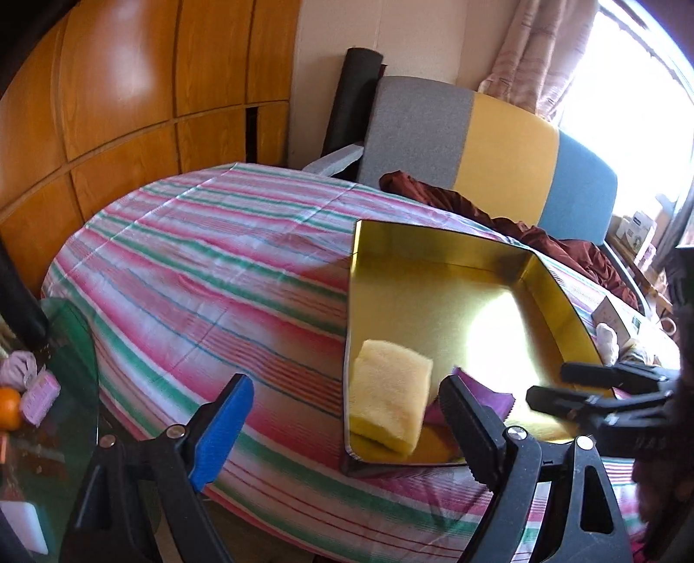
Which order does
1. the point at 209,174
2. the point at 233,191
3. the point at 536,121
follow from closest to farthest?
the point at 233,191
the point at 209,174
the point at 536,121

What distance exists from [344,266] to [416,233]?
0.332 ft

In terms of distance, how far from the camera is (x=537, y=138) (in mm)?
661

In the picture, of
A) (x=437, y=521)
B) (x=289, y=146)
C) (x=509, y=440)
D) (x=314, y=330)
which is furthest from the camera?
(x=289, y=146)

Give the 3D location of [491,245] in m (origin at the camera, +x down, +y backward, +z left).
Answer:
(-0.079, -0.323, -0.202)

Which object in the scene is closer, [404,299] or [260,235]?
[404,299]

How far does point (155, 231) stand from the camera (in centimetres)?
35.6

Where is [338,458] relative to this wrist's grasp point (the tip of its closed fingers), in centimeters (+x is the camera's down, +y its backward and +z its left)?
(7.6, -3.4, 0.4)

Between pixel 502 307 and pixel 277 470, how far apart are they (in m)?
0.306

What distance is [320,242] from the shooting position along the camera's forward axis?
35.8 centimetres

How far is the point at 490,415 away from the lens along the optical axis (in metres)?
0.077

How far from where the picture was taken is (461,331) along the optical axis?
26.3cm

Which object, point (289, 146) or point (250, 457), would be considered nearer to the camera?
point (250, 457)

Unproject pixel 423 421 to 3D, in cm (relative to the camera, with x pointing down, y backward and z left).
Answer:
(9.4, -18.9, -6.2)

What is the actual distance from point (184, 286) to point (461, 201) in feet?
1.924

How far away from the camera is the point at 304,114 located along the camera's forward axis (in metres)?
1.117

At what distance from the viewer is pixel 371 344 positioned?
0.193 meters

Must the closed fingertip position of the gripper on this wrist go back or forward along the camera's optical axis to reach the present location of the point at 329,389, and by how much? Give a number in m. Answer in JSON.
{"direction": "forward", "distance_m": 0.076}

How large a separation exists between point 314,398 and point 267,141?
1225mm

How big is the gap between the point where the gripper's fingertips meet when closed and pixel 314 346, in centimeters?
11.0

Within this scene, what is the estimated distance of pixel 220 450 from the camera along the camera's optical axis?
75 mm

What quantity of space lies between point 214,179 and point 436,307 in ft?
1.858

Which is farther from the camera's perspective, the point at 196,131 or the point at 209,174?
the point at 196,131

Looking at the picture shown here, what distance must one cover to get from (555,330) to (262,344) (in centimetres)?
34.7

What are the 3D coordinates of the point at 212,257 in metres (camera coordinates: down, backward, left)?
(-0.060, -0.317, 0.175)

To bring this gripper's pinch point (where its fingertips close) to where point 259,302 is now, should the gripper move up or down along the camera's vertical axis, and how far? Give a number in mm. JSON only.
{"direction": "up", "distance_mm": 35}

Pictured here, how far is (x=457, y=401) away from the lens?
0.090m
